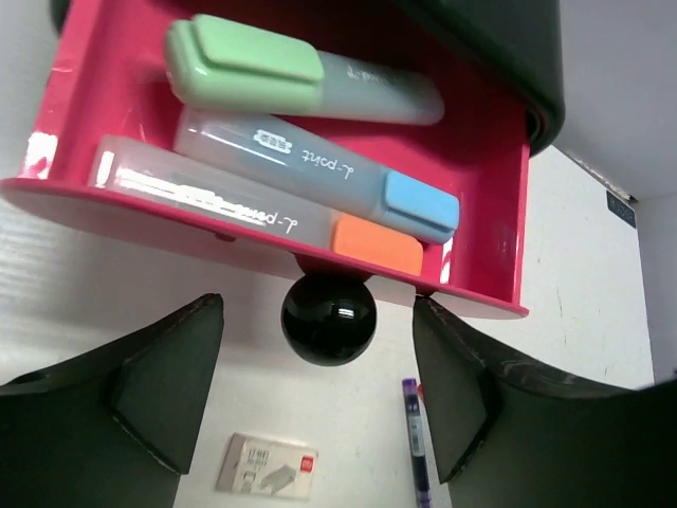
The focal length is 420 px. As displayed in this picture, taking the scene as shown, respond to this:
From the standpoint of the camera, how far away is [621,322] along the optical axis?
1.966 feet

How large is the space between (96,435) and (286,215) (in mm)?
81

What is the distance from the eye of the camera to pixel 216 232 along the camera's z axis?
103mm

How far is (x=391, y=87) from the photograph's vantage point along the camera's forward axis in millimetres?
157

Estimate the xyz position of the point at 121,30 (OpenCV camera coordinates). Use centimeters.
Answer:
(-6.1, -6.7, 12.0)

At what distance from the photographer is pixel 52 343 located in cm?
20.6

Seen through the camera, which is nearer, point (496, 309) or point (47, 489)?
point (47, 489)

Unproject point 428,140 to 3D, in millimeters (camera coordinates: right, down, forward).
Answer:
(45, -54, 192)

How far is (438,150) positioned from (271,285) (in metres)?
0.14

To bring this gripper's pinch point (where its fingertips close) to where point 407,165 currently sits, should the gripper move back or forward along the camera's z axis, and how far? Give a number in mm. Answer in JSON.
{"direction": "forward", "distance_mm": 37}

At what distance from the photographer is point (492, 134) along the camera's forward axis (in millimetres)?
192

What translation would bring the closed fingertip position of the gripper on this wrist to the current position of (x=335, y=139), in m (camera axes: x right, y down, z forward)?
(0.007, -0.064, 0.017)

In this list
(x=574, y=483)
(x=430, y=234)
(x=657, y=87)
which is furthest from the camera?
(x=657, y=87)

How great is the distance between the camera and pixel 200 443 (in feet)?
0.78

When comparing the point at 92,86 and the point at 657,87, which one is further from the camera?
the point at 657,87

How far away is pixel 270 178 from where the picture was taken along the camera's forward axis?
13.3 cm

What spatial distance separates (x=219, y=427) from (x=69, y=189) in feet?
0.65

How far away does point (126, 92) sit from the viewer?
0.12 meters

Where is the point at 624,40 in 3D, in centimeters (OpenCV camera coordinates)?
(30.9, -22.8, 43.1)

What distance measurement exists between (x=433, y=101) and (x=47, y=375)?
161 millimetres

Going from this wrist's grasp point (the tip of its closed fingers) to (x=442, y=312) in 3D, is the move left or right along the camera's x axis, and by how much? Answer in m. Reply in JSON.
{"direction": "right", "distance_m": 0.039}

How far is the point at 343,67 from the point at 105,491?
0.445 feet

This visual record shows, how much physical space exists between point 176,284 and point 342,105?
0.16m

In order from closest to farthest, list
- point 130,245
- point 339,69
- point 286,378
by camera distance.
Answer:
1. point 339,69
2. point 130,245
3. point 286,378

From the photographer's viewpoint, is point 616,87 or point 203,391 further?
point 616,87

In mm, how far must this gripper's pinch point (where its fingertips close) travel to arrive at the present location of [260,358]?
135

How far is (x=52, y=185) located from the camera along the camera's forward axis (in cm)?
8.3
